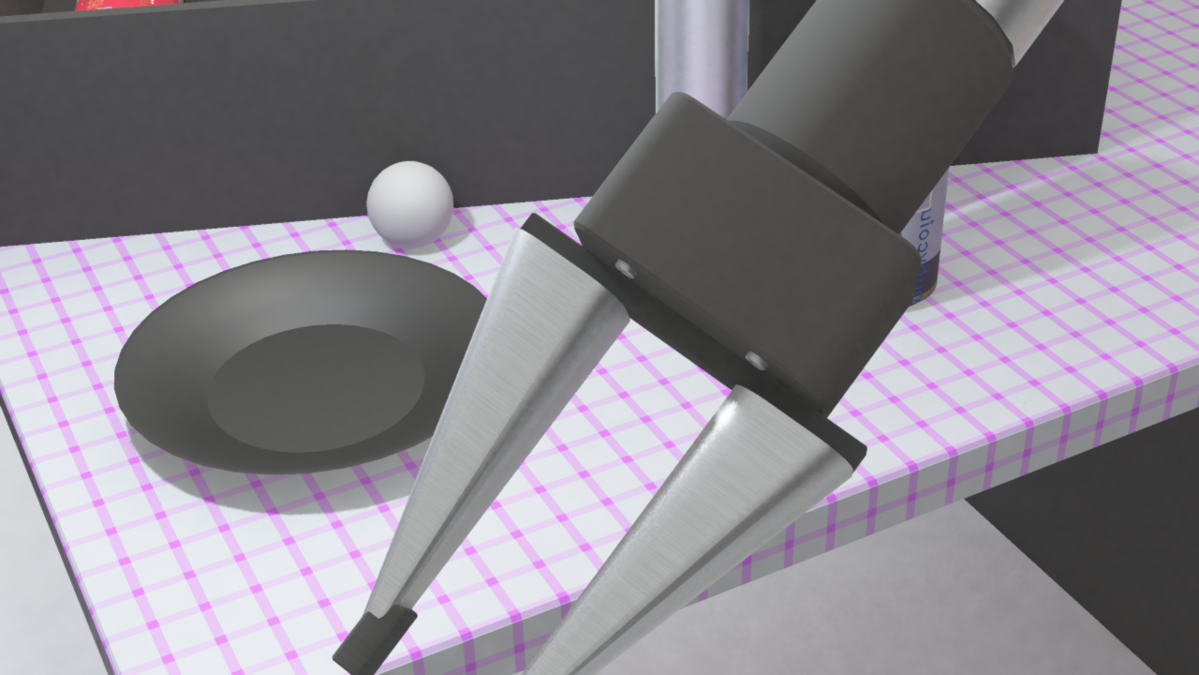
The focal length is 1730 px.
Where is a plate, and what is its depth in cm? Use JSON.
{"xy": [299, 362], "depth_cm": 77.9}
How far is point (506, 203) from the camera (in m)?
0.899
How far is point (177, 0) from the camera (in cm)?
101.4
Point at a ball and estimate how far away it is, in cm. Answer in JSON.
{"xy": [409, 204], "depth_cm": 83.7}
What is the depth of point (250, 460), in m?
0.705
